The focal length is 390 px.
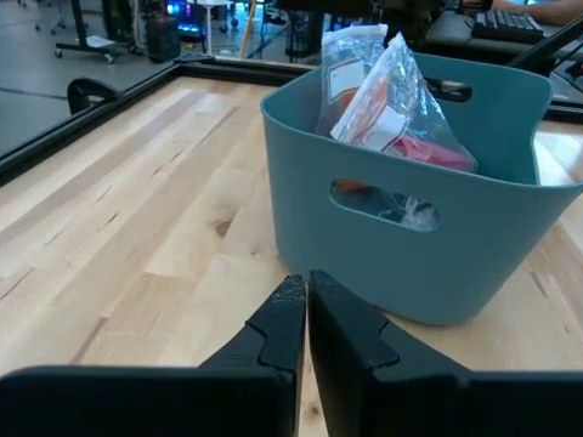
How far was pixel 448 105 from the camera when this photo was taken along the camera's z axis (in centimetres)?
42.2

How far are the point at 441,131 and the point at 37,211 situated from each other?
381 millimetres

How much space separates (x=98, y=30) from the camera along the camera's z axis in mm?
4473

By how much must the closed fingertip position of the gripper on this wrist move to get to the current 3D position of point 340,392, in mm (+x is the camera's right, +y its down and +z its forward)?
(4, 13, -36)

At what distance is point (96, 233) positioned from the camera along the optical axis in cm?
32.1

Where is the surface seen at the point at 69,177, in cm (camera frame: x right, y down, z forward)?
(-22.8, -4.2, 39.2)

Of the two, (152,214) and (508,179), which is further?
(508,179)

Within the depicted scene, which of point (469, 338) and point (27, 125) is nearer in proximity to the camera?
point (469, 338)

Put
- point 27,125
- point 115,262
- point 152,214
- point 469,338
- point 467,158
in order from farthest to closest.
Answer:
point 27,125, point 467,158, point 152,214, point 115,262, point 469,338

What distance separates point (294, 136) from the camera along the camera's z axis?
0.22m

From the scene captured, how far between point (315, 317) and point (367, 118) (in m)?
0.25

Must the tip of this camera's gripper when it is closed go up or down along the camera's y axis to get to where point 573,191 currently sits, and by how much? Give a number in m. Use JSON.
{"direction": "up", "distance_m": 0.033}

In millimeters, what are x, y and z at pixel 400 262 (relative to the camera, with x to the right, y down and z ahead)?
(64, 26, 238)

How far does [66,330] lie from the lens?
24.0 centimetres

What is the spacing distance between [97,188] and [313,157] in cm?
26.0

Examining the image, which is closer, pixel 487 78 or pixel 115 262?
pixel 115 262

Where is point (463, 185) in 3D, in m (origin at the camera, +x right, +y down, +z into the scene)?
(0.082, -0.016, 0.191)

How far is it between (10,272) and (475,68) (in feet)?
1.48

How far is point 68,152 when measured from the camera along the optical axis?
43.7cm

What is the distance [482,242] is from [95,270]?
0.26 metres

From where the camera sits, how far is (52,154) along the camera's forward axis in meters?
0.43

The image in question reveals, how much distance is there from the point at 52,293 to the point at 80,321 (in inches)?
1.45

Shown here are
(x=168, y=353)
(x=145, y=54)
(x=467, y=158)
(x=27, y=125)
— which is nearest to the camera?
(x=168, y=353)

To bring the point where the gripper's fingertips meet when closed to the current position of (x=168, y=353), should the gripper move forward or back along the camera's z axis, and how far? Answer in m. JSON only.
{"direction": "forward", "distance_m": 0.124}

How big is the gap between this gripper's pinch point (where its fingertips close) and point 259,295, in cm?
17.7

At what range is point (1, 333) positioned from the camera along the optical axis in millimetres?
234

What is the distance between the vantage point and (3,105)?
9.545 ft
